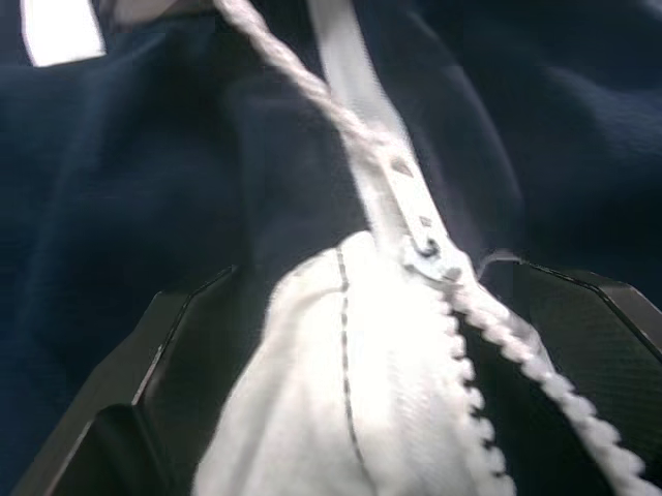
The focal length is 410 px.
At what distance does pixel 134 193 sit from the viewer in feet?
0.312

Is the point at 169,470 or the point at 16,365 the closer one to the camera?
the point at 169,470

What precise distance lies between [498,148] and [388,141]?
29 millimetres

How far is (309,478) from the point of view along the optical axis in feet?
0.198

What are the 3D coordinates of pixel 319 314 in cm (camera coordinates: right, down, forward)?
(-0.2, 1.2, 7.6)

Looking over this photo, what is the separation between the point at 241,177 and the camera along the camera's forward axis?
10.2cm

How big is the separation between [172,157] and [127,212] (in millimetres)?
18

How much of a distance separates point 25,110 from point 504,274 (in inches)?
4.98

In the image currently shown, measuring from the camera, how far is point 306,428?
63 mm

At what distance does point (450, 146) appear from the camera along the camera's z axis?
0.104m

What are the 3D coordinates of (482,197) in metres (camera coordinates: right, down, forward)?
(0.038, -0.013, 0.101)

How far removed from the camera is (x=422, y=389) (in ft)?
0.209

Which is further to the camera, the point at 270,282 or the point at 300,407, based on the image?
the point at 270,282

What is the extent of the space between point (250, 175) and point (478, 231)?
5.7cm

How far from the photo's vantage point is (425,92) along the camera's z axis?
0.109 m

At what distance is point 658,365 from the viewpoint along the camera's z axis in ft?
0.199

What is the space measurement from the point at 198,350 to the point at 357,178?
4.9cm

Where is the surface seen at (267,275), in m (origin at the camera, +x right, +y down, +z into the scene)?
(-0.014, 0.006, 0.092)

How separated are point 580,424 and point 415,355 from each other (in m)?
0.027

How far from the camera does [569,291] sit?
0.080 metres

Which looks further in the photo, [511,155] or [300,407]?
[511,155]
